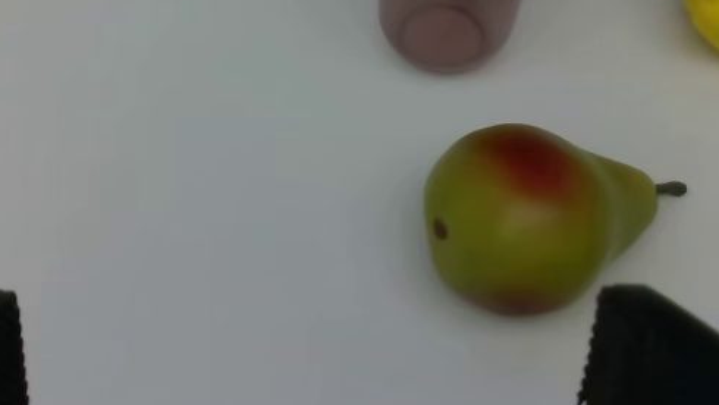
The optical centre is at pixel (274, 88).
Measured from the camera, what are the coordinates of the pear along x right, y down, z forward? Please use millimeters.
(88, 46, 317)
